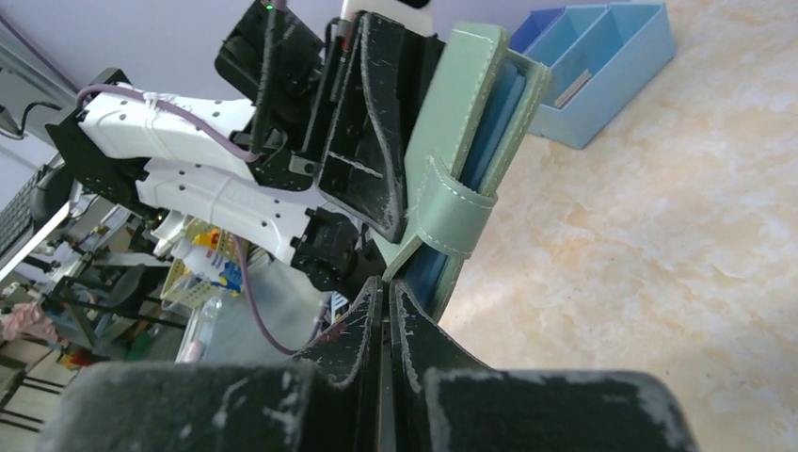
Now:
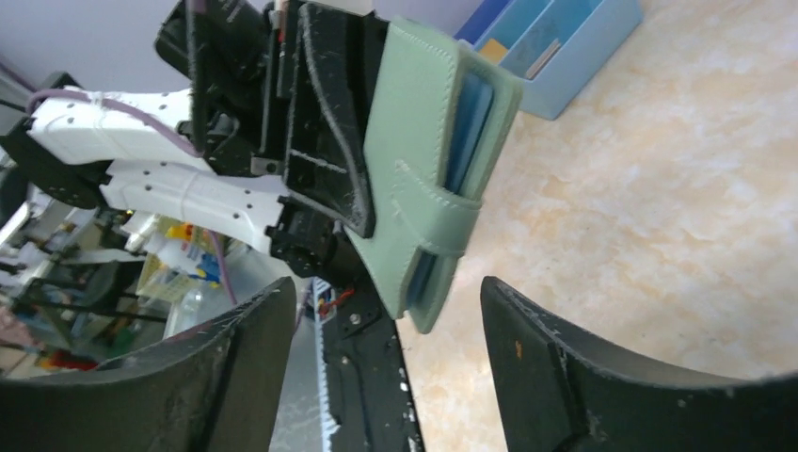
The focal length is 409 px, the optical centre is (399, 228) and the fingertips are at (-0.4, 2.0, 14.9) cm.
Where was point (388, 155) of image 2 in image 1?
[421, 154]
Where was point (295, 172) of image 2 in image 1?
[329, 175]
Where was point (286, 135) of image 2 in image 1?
[327, 137]
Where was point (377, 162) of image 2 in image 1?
[413, 165]
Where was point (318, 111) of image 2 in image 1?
[363, 115]
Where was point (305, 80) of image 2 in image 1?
[355, 86]
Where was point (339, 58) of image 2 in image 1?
[391, 69]
